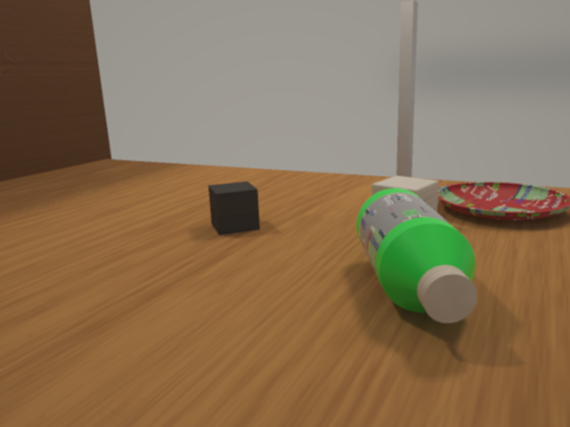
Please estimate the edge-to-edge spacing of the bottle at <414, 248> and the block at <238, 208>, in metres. 0.128
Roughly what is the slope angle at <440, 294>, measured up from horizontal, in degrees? 90
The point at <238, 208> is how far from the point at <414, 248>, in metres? 0.236
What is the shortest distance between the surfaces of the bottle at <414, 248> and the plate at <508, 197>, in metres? 0.110
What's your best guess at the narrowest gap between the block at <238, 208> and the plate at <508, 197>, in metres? 0.200
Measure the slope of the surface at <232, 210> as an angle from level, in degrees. 90
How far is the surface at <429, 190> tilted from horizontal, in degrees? 89
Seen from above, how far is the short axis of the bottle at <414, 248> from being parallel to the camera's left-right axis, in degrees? 0
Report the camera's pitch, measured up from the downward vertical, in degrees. 74
